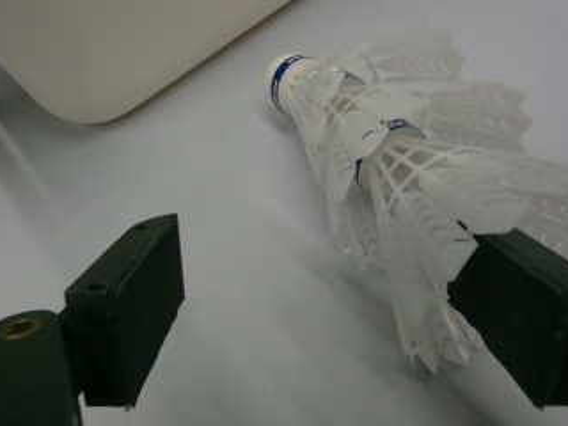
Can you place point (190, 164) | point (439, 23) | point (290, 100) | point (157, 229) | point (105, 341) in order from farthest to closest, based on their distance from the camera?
point (439, 23) → point (190, 164) → point (290, 100) → point (157, 229) → point (105, 341)

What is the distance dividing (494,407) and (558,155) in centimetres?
9.6

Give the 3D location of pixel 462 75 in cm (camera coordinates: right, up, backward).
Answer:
(8.2, 6.3, -17.6)

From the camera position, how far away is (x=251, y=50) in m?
0.22

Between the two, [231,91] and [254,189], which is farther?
[231,91]

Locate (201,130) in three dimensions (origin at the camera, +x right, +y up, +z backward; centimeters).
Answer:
(-4.0, 4.0, -18.7)

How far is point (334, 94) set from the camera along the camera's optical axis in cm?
11.0

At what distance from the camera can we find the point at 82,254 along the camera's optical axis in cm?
15.7

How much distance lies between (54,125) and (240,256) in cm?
14.5

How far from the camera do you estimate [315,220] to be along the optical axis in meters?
0.15

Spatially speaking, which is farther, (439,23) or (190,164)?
(439,23)

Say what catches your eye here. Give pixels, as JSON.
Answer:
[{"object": "shuttlecock", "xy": [403, 167]}]

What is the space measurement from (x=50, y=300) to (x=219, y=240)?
69 mm

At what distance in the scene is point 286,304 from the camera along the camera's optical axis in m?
0.13

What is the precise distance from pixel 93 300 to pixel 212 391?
70mm

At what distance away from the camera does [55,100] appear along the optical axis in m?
0.18

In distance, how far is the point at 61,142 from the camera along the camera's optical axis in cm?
20.1

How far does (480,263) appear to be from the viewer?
3.22 inches
